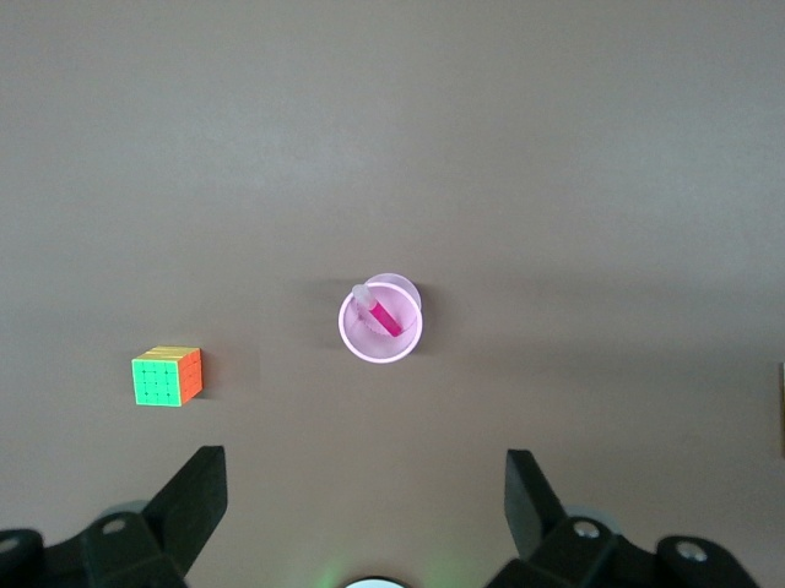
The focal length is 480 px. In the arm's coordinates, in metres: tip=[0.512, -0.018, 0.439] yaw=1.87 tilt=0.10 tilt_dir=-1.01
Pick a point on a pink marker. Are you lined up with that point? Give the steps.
Pink marker: at (361, 290)
Going straight down, the gripper lands at: (418, 319)
Error right in the picture: about -0.059 m
Error up in the picture: about 0.033 m
Picture right, in the arm's axes = (cos(yaw), sin(yaw)) = (cos(1.87), sin(1.87)) = (-0.295, 0.956)
Picture up, in the arm's axes = (-sin(yaw), cos(yaw)) = (-0.956, -0.295)
Move = error right * picture right + error up * picture up = -0.059 * (-0.295, 0.956) + 0.033 * (-0.956, -0.295) = (-0.014, -0.066) m
Goal = tip + move = (0.512, -0.018) + (-0.014, -0.066) = (0.498, -0.084) m
Distance to move = sqrt((-0.014)^2 + (-0.066)^2) = 0.067 m
Lined up (within 0.02 m)? 0.067 >= 0.02, so no
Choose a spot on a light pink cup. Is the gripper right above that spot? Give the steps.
Light pink cup: at (363, 336)
Going straight down, the gripper lands at: (418, 319)
Error right in the picture: about -0.068 m
Error up in the picture: about -0.027 m
Picture right, in the arm's axes = (cos(yaw), sin(yaw)) = (cos(1.87), sin(1.87)) = (-0.295, 0.956)
Picture up, in the arm's axes = (-sin(yaw), cos(yaw)) = (-0.956, -0.295)
Move = error right * picture right + error up * picture up = -0.068 * (-0.295, 0.956) + (-0.027) * (-0.956, -0.295) = (0.046, -0.057) m
Goal = tip + move = (0.512, -0.018) + (0.046, -0.057) = (0.558, -0.075) m
Distance to move = sqrt(0.046^2 + (-0.057)^2) = 0.073 m
Lined up (within 0.02 m)? 0.073 >= 0.02, so no
